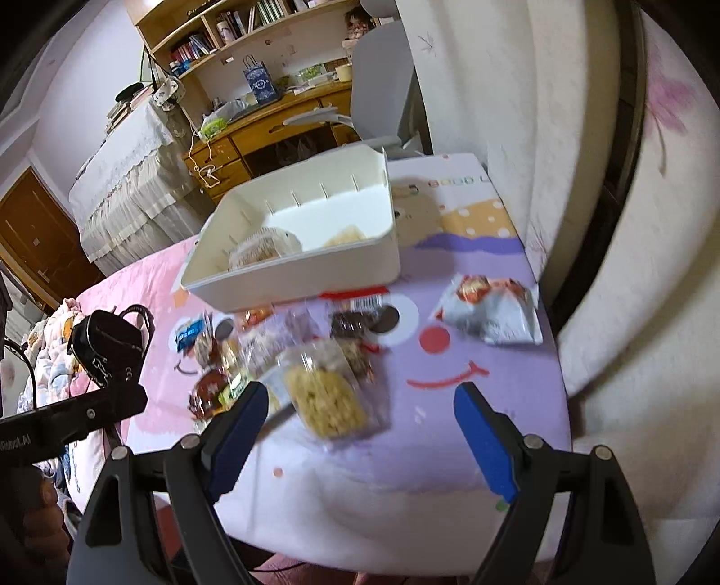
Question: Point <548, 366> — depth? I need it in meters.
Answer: About 0.234 meters from the camera.

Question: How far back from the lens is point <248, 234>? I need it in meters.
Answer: Depth: 0.495 meters.

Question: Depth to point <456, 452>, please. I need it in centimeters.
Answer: Roughly 22.1 centimeters.

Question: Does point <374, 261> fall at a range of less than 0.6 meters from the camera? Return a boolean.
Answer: true

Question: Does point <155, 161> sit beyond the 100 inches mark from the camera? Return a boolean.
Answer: false

